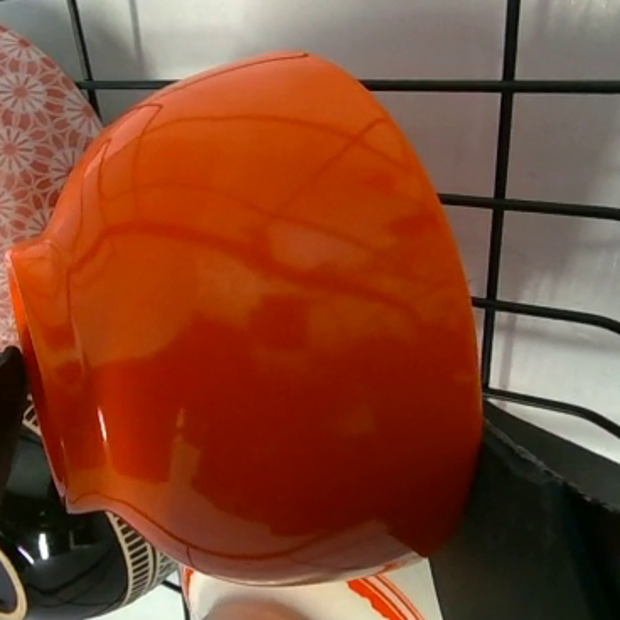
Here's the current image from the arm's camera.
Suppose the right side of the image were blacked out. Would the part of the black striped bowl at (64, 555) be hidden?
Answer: no
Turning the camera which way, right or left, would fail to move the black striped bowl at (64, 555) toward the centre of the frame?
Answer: right
